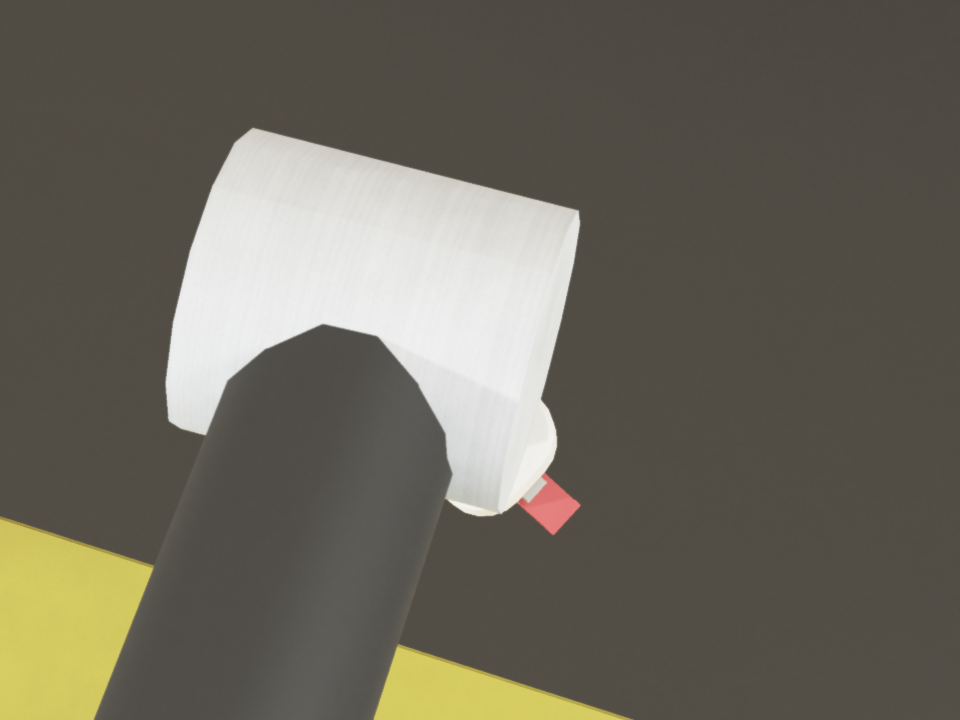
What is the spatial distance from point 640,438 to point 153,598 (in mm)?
1568

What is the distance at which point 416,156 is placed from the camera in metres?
2.386

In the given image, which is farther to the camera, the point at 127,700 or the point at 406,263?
the point at 406,263

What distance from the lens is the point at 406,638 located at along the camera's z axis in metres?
2.221

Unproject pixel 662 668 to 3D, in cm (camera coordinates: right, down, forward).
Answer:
(15.8, 26.8, 221.3)

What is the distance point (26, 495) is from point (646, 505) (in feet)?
1.807

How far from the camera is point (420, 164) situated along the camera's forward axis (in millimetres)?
2383

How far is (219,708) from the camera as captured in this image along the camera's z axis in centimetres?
70.3

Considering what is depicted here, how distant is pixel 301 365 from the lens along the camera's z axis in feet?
2.526

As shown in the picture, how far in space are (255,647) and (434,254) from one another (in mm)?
140

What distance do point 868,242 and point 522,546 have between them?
1.426 ft

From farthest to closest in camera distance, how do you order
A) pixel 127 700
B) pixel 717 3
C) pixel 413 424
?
pixel 717 3 → pixel 413 424 → pixel 127 700

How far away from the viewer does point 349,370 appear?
2.522 ft

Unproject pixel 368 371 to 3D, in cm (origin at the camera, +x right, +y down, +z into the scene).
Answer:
(-3.4, 0.3, 76.9)

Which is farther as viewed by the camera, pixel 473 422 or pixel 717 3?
pixel 717 3

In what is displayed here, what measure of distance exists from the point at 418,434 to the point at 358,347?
0.032 m

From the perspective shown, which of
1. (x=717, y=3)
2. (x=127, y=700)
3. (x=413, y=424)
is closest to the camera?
(x=127, y=700)

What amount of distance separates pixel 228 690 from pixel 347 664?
3.9cm

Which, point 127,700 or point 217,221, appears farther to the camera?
point 217,221

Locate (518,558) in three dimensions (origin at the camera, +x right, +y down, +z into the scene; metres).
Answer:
(0.034, 0.175, 2.247)

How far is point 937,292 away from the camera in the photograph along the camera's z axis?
7.675 feet

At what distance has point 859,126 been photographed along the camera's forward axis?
2399mm

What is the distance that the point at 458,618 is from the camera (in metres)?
2.228
